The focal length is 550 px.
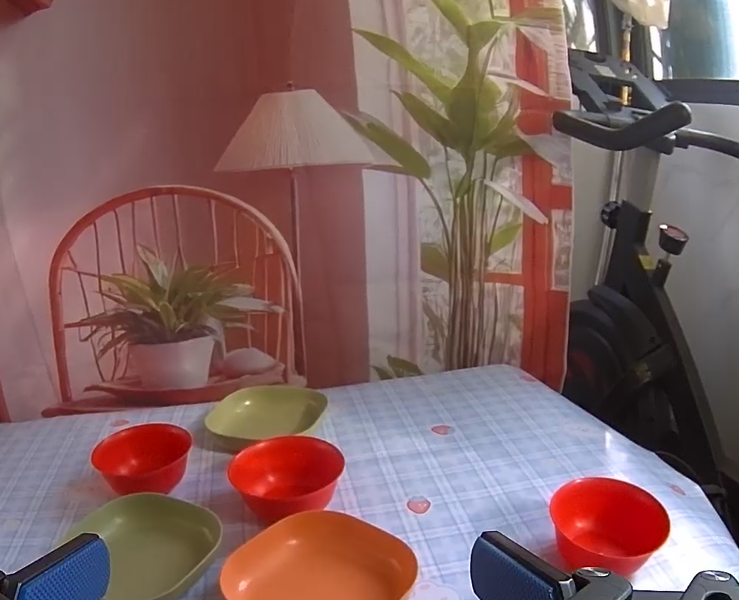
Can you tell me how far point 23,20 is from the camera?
2.220 feet

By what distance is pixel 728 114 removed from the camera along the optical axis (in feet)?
3.243

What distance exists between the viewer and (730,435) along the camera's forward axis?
1.008 m

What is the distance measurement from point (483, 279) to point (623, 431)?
1.295 feet

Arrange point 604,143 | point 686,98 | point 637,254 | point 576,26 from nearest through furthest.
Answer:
1. point 604,143
2. point 637,254
3. point 686,98
4. point 576,26

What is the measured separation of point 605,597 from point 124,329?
882 millimetres

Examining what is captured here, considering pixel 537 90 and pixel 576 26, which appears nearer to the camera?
pixel 537 90

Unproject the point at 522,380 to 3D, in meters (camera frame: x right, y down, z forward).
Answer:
(0.234, 0.115, 0.830)

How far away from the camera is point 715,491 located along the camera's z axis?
2.000 feet

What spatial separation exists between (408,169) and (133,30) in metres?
0.480

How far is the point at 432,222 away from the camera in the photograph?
0.923 m

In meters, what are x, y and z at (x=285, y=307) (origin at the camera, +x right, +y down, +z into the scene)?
(-0.135, 0.012, 0.909)

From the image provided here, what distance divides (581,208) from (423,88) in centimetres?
64.0

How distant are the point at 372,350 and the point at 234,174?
14.80 inches

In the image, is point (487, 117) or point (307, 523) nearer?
point (307, 523)

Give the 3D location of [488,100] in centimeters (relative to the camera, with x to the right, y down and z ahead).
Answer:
(20.3, -33.7, 88.7)

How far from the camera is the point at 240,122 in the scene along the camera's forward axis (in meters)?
0.805

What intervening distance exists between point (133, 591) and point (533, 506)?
399 mm

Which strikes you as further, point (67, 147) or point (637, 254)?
point (637, 254)

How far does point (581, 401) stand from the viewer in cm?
112.0

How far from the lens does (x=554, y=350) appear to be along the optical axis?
102.8 cm

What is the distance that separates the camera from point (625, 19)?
1253 millimetres

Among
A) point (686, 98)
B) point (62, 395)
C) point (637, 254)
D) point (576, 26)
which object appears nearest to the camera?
point (62, 395)
